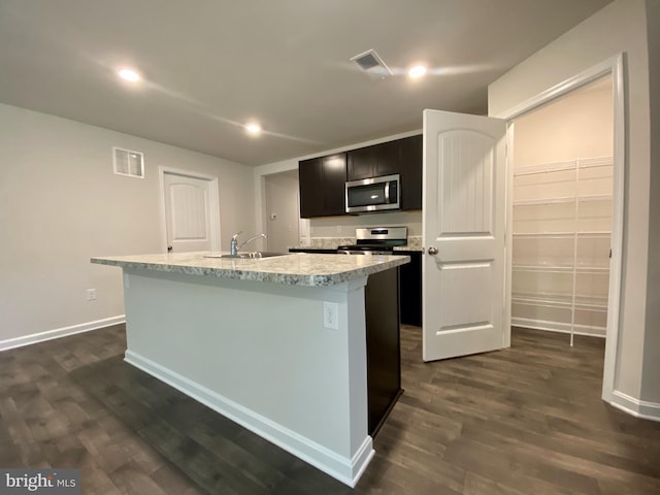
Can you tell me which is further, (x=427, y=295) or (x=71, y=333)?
(x=71, y=333)

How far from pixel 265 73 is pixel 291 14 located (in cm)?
63

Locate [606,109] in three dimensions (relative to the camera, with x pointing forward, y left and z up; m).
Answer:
(2.48, -2.58, 1.28)

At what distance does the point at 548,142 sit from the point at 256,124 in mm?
3119

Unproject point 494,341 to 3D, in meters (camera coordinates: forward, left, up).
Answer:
(2.30, -1.42, -0.82)

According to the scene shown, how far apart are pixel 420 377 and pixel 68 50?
3.30 metres

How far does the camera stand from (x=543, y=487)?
1070 mm

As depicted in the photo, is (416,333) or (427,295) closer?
(427,295)

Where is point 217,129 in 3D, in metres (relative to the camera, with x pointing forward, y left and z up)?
(3.16, 1.34, 1.40)

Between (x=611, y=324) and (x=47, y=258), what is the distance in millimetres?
4736

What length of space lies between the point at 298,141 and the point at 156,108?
166 cm

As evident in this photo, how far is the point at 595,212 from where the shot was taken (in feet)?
8.46

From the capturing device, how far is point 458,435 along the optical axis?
4.46 ft

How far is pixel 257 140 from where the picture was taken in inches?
141

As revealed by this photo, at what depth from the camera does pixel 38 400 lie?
5.62 feet

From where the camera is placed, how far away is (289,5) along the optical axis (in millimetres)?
1475

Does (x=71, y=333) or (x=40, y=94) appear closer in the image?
(x=40, y=94)

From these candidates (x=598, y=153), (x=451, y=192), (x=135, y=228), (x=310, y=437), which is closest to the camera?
(x=310, y=437)

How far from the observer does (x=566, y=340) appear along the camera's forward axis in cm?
250

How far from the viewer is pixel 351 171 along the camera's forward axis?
12.0 feet

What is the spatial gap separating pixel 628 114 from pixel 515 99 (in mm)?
813

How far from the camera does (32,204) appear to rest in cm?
264

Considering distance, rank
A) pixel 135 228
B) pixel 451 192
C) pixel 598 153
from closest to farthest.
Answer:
pixel 451 192
pixel 598 153
pixel 135 228
